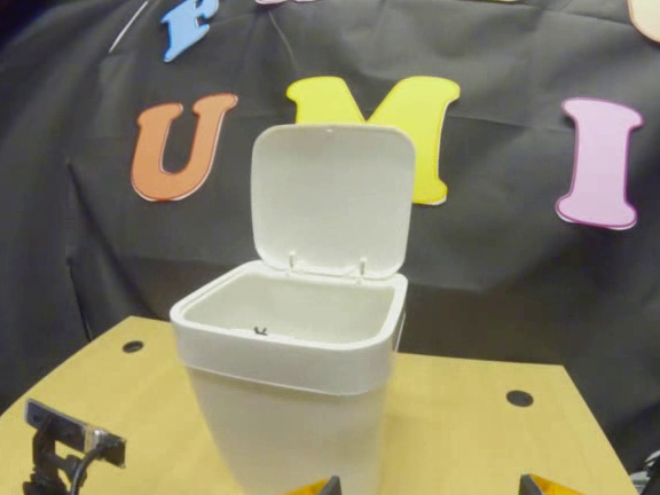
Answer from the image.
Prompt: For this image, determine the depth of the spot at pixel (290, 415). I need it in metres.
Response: The camera is 0.269 metres from the spot at pixel (290, 415).

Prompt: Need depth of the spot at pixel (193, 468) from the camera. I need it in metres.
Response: 0.403 metres from the camera.

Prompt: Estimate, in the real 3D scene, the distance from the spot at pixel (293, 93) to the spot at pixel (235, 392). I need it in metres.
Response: About 0.663 metres.

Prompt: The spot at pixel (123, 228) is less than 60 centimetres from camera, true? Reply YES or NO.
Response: NO

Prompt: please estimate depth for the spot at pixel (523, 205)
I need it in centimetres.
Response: I'd estimate 61.7 centimetres.

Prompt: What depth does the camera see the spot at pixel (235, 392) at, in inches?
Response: About 11.0 inches from the camera.

